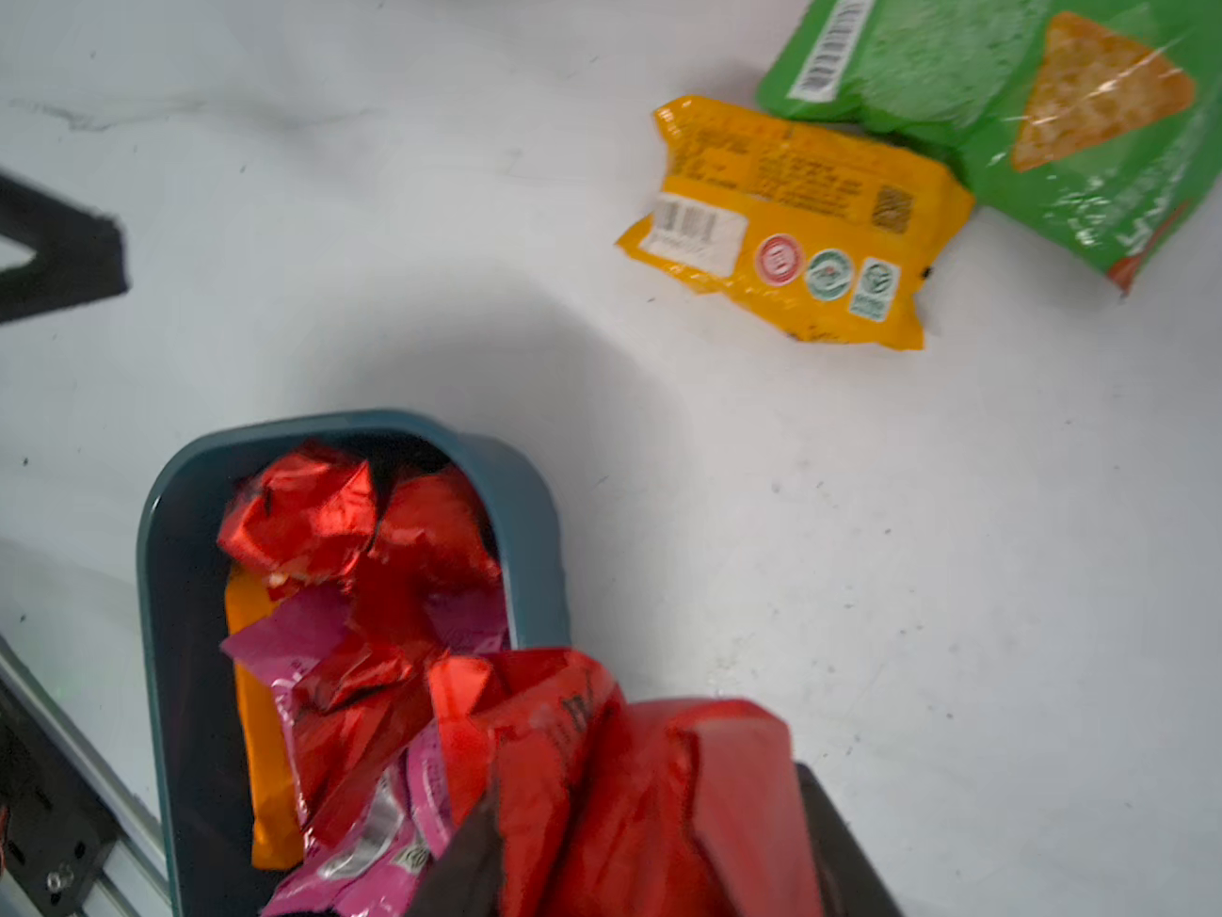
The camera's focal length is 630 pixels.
- Please estimate how far the green packet at 1068,28 lies from the yellow sachet at 804,220.
A: 121 mm B: 83 mm C: 57 mm
- B
- How far does the yellow sachet at 804,220 lie from the point of view of this shot?
A: 107 mm B: 56 mm C: 206 mm
- C
- Give me the longest visible dimension of the yellow sachet at 804,220.
A: 42 mm B: 9 mm C: 19 mm D: 92 mm
- D
- How far off is the green packet from whoever took this picture?
A: 281 mm B: 175 mm C: 108 mm
- B
